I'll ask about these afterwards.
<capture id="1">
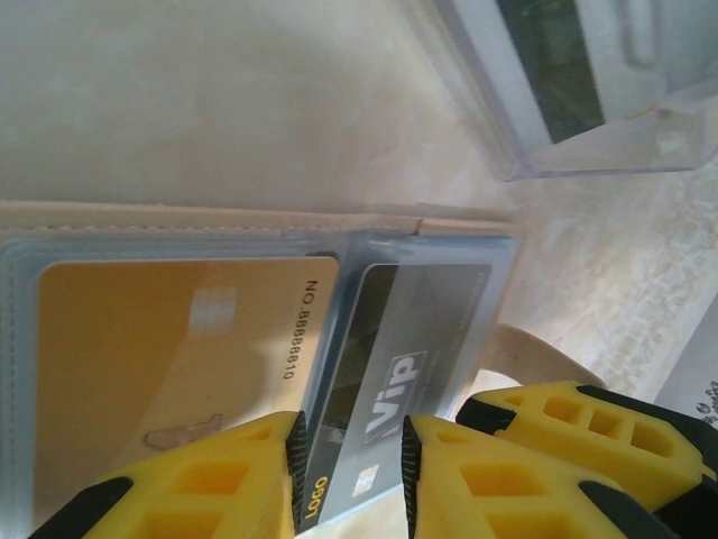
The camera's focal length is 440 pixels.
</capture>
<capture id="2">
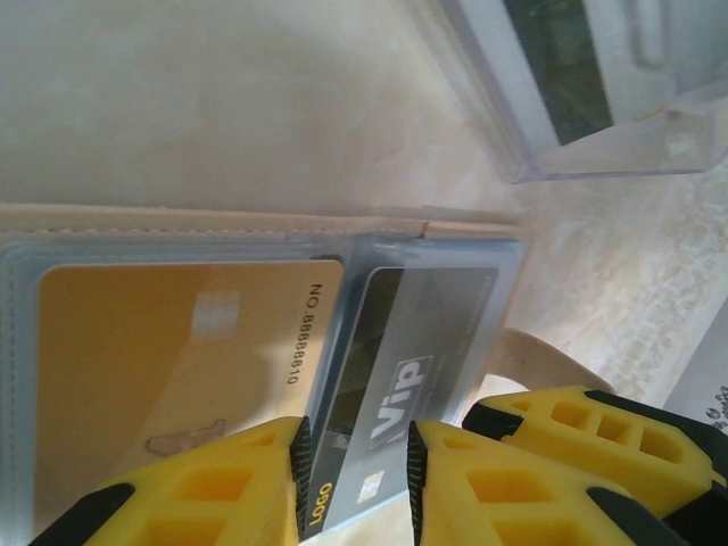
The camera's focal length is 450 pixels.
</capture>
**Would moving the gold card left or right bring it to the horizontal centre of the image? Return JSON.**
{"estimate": "right"}

